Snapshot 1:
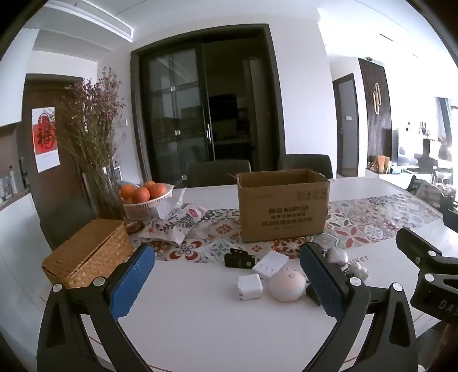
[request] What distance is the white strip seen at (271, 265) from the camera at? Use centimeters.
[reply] approx. 34.3 centimeters
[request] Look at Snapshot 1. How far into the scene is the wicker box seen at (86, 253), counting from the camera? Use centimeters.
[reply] approx. 28.2 centimeters
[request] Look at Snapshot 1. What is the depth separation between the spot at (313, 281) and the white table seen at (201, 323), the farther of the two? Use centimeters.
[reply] approx. 15.8 centimeters
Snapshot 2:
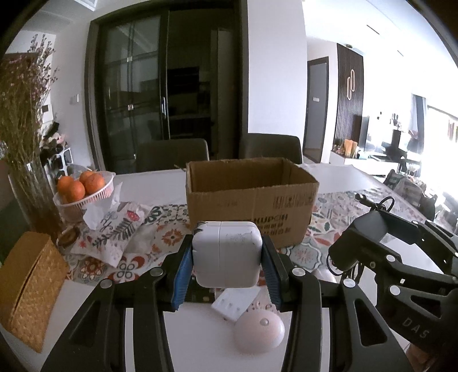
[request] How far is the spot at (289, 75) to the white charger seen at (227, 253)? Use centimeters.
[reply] approx. 176.4 centimeters
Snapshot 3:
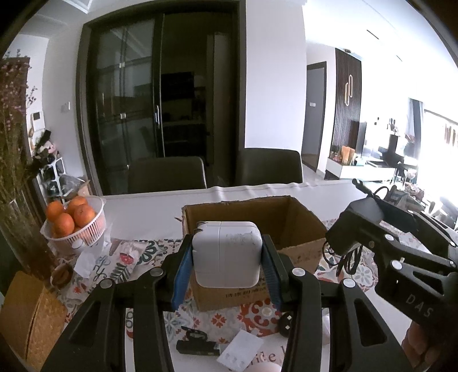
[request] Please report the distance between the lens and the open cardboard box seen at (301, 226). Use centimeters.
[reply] approx. 32.6 centimeters
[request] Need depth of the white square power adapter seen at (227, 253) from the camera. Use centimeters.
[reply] approx. 10.0 centimeters
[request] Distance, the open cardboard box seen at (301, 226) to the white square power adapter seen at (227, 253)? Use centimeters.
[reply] approx. 27.2 centimeters
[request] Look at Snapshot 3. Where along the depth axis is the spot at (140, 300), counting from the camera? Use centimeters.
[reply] approx. 5.6 centimeters
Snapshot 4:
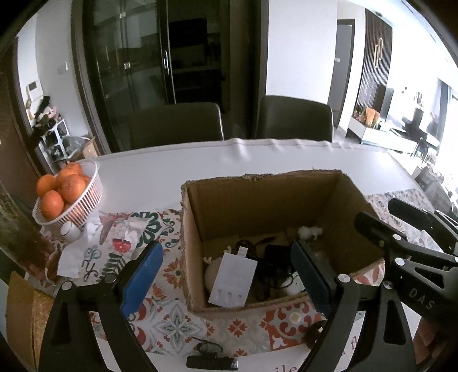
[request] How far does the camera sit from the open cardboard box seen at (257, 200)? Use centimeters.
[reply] approx. 24.2 centimeters
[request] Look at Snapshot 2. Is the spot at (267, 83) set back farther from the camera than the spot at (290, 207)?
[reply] yes
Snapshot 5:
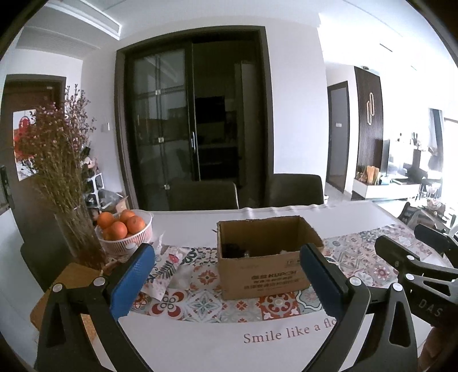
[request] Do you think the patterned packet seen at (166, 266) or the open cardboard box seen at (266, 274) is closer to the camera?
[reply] the open cardboard box
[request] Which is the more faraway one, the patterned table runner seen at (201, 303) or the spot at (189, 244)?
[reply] the spot at (189, 244)
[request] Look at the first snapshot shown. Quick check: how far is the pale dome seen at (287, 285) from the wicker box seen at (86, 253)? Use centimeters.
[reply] approx. 42.0 centimeters
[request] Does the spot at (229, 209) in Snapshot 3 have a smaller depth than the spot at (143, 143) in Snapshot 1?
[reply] yes
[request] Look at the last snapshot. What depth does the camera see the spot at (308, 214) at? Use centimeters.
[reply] approx. 77.1 centimeters
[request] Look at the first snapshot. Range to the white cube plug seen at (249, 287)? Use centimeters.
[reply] approx. 28.2 centimeters
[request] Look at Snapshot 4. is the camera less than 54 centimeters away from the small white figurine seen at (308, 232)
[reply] yes
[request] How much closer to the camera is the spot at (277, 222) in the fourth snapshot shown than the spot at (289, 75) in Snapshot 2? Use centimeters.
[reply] 100.3 centimeters
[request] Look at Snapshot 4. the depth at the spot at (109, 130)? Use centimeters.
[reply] approx. 135.3 centimeters
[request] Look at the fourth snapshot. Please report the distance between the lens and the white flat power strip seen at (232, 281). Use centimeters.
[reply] approx. 21.1 centimeters
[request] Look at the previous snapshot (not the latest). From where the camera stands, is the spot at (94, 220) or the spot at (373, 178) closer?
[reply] the spot at (94, 220)
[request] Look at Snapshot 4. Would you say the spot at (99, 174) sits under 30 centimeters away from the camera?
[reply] no
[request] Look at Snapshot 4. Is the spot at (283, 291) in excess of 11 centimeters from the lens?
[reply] yes
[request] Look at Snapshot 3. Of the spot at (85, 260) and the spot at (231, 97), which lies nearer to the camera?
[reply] the spot at (85, 260)
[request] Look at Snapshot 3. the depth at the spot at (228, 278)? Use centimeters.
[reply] approx. 10.6 centimeters
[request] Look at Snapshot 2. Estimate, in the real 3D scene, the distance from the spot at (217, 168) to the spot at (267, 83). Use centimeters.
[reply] approx. 138.0 centimeters
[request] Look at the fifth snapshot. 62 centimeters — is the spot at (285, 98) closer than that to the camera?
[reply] no
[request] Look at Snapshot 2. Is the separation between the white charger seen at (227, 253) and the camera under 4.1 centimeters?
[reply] no
